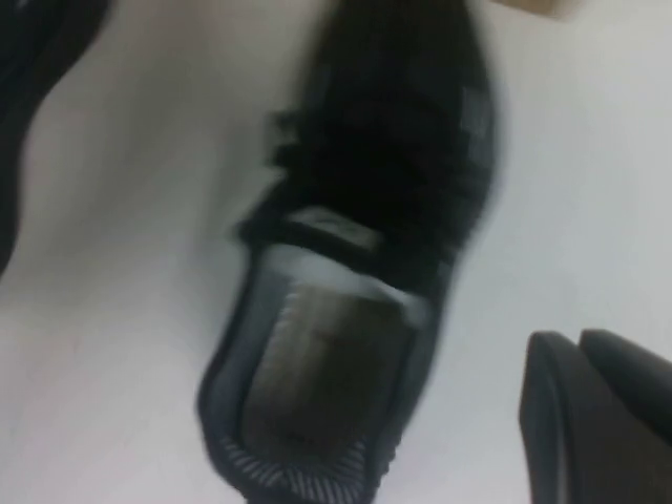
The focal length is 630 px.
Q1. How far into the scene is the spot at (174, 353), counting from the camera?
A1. Roughly 0.308 m.

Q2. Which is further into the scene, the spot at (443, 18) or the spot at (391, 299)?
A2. The spot at (443, 18) is deeper.

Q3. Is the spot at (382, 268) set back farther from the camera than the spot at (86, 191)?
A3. Nope

